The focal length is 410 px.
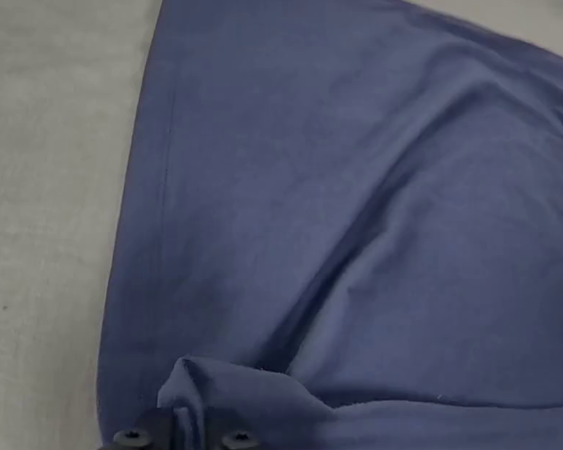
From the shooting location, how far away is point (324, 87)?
0.882 feet

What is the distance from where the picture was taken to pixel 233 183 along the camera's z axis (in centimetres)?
20.0

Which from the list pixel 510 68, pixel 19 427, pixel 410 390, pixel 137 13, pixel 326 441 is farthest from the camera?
pixel 510 68

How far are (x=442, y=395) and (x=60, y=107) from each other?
24.3cm

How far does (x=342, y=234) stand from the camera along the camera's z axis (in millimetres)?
197

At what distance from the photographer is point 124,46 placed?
24.4 cm

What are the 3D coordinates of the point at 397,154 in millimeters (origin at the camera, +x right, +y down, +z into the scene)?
(72, -42, 247)

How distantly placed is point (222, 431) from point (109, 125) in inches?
6.65

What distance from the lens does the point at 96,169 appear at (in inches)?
7.20

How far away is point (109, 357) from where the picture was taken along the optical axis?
5.36 inches

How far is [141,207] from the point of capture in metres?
0.177

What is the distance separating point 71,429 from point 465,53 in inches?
16.96

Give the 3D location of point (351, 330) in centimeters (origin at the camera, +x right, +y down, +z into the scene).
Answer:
(3.1, 4.4, 17.2)

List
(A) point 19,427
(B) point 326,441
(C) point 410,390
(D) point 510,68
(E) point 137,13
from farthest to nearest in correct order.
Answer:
(D) point 510,68
(E) point 137,13
(C) point 410,390
(B) point 326,441
(A) point 19,427

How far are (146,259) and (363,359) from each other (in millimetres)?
101

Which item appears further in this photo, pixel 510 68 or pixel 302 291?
pixel 510 68

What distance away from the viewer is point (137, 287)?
15.5cm

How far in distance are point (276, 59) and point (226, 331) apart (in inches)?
7.74

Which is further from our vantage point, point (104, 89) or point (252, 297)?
point (104, 89)

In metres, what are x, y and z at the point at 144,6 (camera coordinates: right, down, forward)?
(-0.100, -0.172, 0.279)

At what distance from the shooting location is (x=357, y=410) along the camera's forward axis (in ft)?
0.488

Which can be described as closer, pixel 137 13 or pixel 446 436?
pixel 446 436

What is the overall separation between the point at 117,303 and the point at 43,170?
8.1 cm
